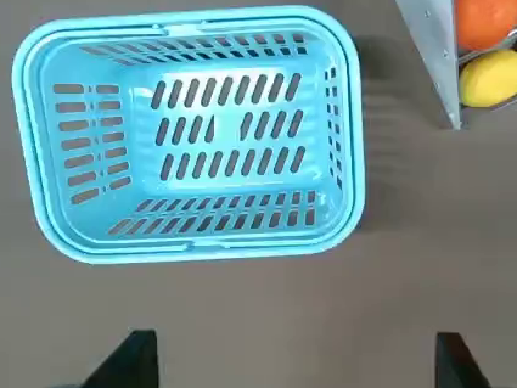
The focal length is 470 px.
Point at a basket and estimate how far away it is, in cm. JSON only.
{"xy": [190, 249], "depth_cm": 46.5}
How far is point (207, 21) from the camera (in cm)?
42.7
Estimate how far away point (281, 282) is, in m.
0.656
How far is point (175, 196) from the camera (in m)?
0.623
